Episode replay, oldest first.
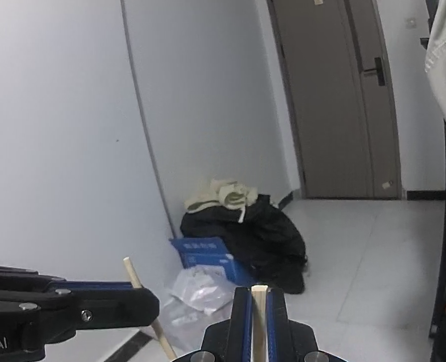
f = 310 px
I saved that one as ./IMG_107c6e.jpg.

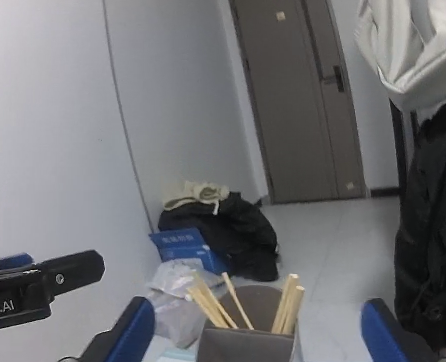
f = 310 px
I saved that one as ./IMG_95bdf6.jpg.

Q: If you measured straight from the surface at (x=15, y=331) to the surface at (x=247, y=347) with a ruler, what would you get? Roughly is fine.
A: Around 1.0 metres.
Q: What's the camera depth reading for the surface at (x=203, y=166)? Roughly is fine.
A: Around 2.0 metres.
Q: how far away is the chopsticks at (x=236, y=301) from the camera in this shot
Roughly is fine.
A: Around 0.3 metres.
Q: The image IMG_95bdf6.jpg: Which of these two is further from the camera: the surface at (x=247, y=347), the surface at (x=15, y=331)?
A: The surface at (x=15, y=331).
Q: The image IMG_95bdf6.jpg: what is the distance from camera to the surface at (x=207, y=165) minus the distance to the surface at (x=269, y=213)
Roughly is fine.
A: Around -0.5 metres.
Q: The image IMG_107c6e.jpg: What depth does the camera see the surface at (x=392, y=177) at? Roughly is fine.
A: Around 2.1 metres.
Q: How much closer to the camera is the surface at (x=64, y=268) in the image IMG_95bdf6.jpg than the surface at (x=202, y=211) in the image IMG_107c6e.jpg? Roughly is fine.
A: 1.3 metres.
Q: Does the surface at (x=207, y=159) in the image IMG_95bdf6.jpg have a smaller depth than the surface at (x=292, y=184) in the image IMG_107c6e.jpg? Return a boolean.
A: True
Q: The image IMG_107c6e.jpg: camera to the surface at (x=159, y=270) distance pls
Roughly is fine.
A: Around 1.4 metres.
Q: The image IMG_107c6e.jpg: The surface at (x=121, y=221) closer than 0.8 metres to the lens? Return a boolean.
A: False
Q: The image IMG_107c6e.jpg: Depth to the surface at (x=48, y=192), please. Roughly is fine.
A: Around 1.0 metres.
